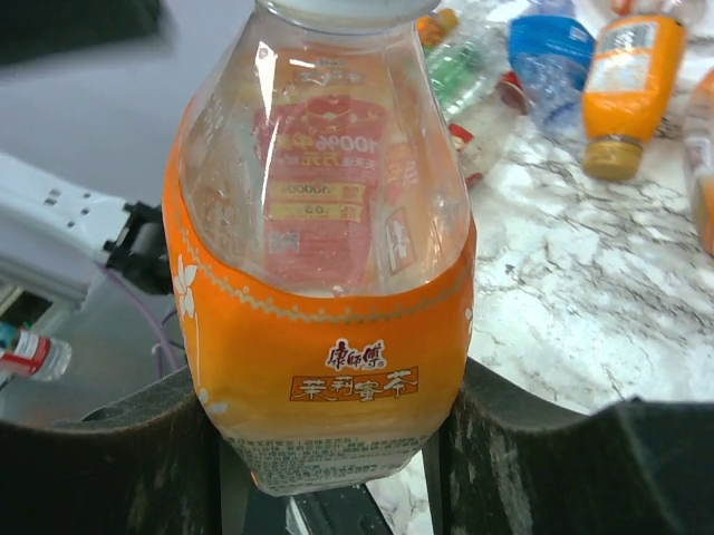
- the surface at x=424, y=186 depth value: 3.2 in
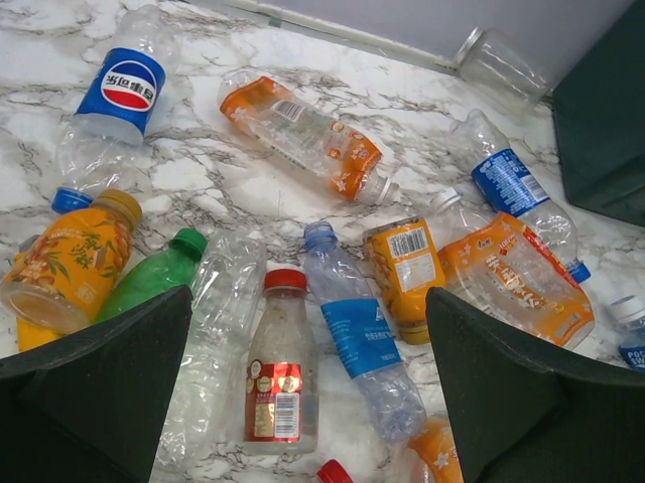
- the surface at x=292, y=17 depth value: 21.2 in
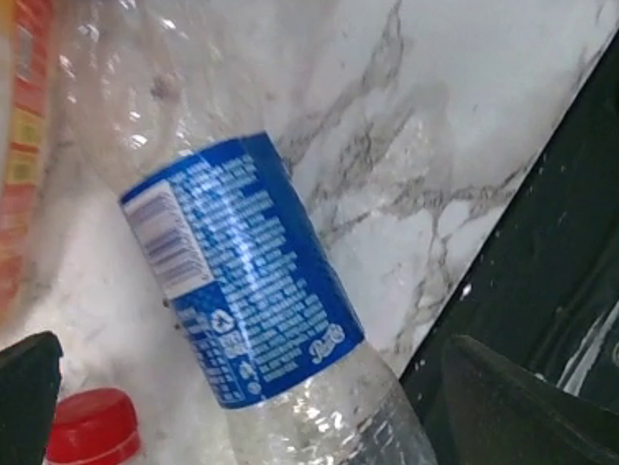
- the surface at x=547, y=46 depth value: 10.6 in
